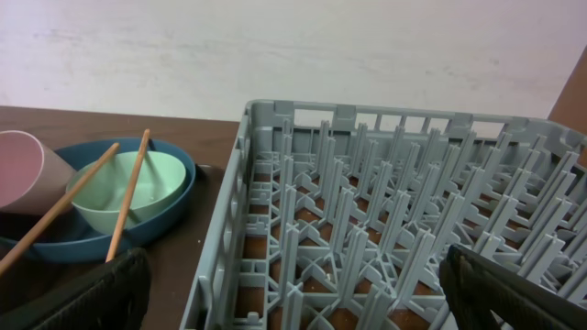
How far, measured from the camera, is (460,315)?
0.281 ft

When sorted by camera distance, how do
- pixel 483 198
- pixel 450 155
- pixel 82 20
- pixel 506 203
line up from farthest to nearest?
pixel 82 20, pixel 483 198, pixel 450 155, pixel 506 203

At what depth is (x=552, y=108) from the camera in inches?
24.05

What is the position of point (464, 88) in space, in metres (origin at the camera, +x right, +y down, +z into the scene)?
(0.346, -0.150, 0.588)

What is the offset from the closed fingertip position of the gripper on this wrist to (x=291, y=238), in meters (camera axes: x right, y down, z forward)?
(0.001, 0.022, 0.133)

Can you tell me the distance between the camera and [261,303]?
26.5 cm

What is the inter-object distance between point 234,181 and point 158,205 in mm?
96

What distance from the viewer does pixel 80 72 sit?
1.841ft

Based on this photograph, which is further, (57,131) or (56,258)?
(57,131)

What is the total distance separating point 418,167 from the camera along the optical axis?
0.45 meters

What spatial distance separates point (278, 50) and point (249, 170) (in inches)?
10.81

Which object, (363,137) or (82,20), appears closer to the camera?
(363,137)

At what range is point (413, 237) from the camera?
334mm

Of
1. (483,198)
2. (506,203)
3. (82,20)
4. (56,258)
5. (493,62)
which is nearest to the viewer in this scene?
(56,258)

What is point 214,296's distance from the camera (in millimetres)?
181

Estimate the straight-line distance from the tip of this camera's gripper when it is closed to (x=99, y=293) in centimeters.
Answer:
5.2

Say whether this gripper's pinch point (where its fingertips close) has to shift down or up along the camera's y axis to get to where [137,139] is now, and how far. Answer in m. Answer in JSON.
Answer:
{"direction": "up", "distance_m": 0.067}

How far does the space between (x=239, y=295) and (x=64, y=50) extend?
0.56 metres

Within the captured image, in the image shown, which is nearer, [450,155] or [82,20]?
[450,155]

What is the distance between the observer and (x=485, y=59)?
56.1 centimetres

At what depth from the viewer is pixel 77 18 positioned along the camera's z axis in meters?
0.52

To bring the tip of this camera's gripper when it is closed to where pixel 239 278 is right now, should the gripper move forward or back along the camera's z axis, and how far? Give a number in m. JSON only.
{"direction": "forward", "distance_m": 0.180}

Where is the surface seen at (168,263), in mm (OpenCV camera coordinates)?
(-122, 100, 296)

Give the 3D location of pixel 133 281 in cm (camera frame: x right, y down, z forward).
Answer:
(-4.6, 3.4, 8.6)

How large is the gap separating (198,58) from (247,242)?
0.38 meters

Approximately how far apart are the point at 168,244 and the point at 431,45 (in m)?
0.55

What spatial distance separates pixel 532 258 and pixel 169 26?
1.996ft
